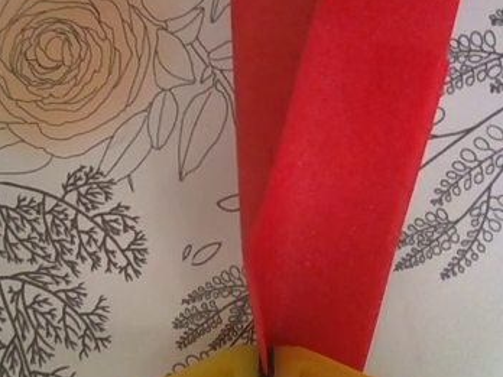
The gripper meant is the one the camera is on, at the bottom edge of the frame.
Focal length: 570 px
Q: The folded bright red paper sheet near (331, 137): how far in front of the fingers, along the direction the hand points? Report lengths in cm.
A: roughly 2.3 cm
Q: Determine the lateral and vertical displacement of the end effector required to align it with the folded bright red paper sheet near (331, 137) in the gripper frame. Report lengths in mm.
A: right: 11 mm; up: 33 mm
